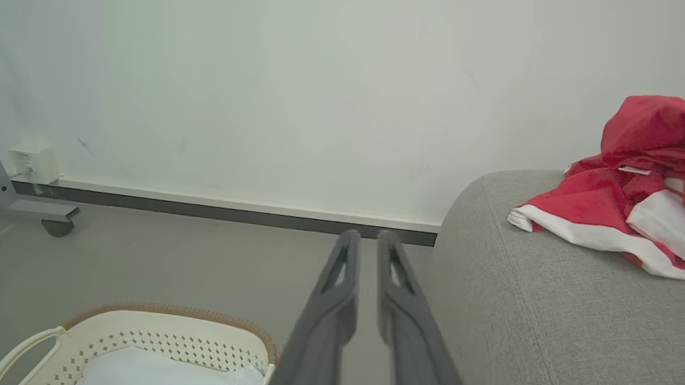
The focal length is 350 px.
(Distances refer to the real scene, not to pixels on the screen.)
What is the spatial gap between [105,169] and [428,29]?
857mm

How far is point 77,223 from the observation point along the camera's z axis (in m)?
0.903

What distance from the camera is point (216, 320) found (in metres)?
0.475

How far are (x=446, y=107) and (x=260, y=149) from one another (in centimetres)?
42.4

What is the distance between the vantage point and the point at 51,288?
71.5 centimetres

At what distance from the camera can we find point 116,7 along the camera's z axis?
728 millimetres

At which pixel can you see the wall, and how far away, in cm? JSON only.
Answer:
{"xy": [344, 44], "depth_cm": 67.8}

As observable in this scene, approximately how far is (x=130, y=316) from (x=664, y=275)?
627mm

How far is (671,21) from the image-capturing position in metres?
0.543

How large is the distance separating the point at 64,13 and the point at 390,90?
0.692 meters

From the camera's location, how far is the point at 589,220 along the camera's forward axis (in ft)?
1.003

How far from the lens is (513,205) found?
395mm

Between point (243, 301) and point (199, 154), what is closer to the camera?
point (243, 301)

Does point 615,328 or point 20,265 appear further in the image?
point 20,265

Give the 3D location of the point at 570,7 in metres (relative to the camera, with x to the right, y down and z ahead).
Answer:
(0.390, -0.321, 0.571)

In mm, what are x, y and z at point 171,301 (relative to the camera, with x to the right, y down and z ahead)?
(-341, 216, 694)

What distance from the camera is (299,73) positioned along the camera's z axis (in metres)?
0.721
